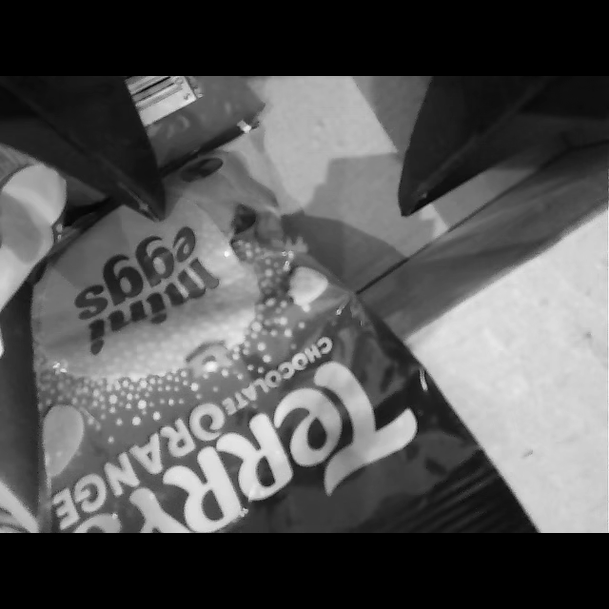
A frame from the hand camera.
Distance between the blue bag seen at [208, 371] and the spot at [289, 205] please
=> 76 mm
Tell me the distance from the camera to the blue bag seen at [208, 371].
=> 99 mm
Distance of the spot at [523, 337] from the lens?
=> 90 mm
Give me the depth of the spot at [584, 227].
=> 88 mm
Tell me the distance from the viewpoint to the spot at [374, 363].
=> 92 mm
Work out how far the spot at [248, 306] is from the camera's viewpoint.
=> 101 mm
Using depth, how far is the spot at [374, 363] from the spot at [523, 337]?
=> 31 mm
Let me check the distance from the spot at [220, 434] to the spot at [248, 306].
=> 29 mm
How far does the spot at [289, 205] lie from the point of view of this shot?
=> 154 mm
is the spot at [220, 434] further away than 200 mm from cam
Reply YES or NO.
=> NO
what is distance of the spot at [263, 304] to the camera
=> 101 mm
